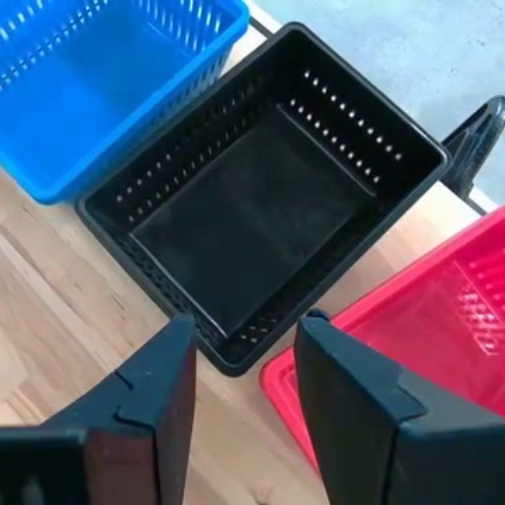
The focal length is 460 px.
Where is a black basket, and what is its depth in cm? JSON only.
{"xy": [275, 177], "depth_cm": 30.8}
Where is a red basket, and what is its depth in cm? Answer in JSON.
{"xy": [494, 317], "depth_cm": 28.7}
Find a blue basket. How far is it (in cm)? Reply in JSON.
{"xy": [58, 76], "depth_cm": 31.7}
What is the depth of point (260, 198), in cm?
30.8
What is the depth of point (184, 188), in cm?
29.6
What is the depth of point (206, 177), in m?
0.303
